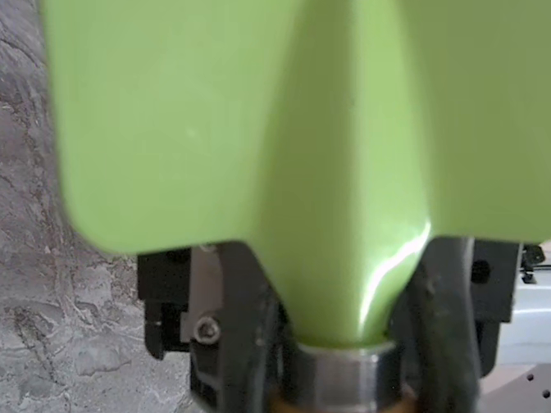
Operator: How far back from the lens is the spot at pixel (411, 33)?
Robot: 6.1 cm.
Operator: Which sits closer to the camera, the spot at pixel (486, 133) or the spot at pixel (142, 397), in this frame?
Robot: The spot at pixel (486, 133).
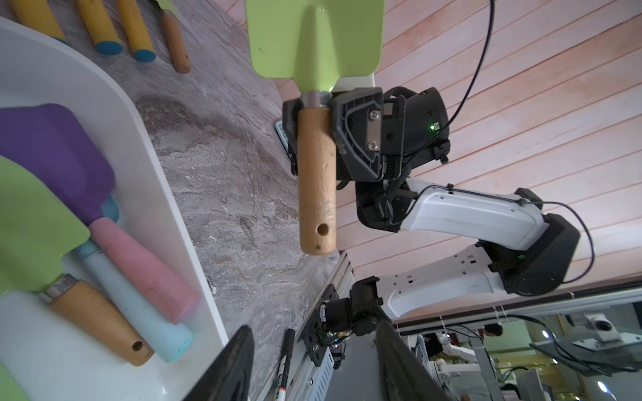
Operator: How far back from the lens is the green shovel at (318, 180)?
Robot: 12.5 cm.
Operator: Which sits closer to the camera, the spot at pixel (308, 230) or the spot at pixel (195, 81), in this frame?
Robot: The spot at pixel (308, 230).
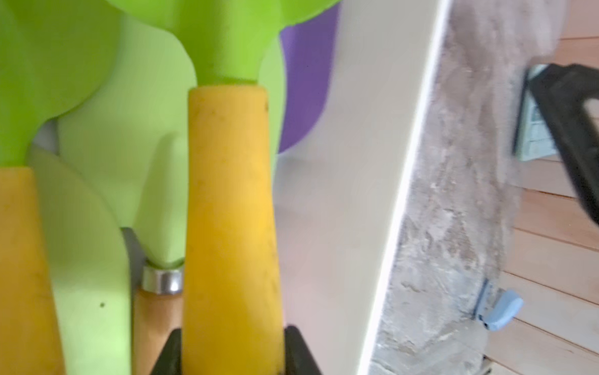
Operator: How far back from the lens is the spot at pixel (380, 347)?
Robot: 33.5 cm.
Operator: Which sits closer to the camera, the spot at pixel (502, 173) or the spot at pixel (21, 102), in this frame?
Robot: The spot at pixel (21, 102).
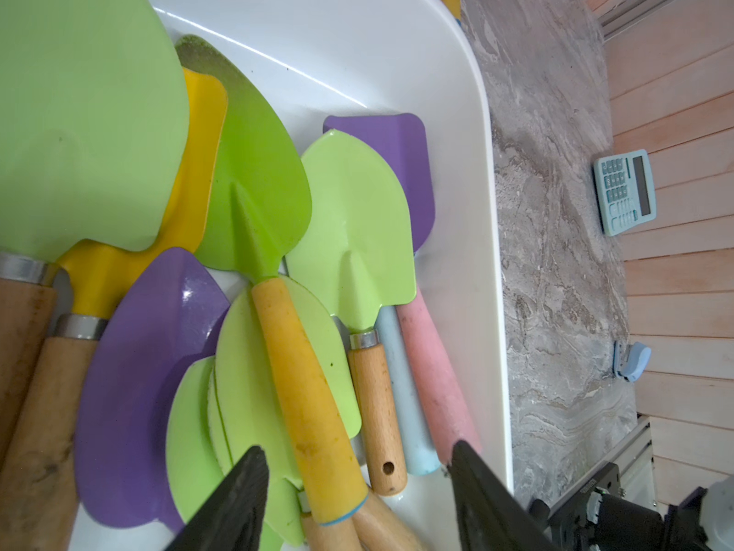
Operator: How far back from the lens is the yellow-handled shovel at (260, 190)?
Robot: 15.4 cm.
Operator: Which sits closer to the camera, the spot at pixel (588, 184) or the spot at pixel (656, 315), in this frame?
Robot: The spot at pixel (588, 184).
